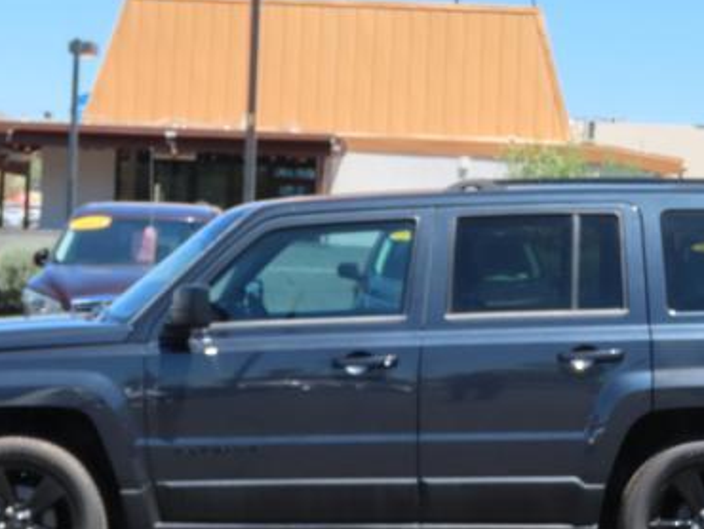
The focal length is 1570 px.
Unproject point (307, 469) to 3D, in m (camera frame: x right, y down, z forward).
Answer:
(-0.19, 0.85, 6.57)

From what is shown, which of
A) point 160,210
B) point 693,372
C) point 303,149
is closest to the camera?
point 693,372

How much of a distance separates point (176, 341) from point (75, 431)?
651 millimetres

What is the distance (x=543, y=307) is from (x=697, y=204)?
0.83 metres

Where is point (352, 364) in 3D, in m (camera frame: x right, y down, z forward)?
(0.00, 0.42, 6.57)

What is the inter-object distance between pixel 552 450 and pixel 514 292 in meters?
0.69

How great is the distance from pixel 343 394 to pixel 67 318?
142 cm

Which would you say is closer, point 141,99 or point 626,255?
point 626,255

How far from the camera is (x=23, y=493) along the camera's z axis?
6.80 meters

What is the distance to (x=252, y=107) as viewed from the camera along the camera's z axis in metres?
21.3

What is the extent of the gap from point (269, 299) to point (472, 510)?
49.0 inches

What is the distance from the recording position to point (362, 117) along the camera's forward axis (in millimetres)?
35567

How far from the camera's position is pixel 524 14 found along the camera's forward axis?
35.7 meters

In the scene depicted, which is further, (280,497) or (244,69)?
(244,69)

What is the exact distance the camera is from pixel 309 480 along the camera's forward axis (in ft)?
21.5

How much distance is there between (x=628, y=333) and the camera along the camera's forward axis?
6577 millimetres

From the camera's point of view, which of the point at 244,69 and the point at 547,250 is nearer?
the point at 547,250

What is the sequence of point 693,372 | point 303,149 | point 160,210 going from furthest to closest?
point 303,149, point 160,210, point 693,372

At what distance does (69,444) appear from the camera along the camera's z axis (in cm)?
690

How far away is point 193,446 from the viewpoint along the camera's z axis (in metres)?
6.60

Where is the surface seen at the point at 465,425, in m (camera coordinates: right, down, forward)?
(0.47, 0.67, 6.54)

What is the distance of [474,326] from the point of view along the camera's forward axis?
6.62 m

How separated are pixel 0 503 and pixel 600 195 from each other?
2906 millimetres
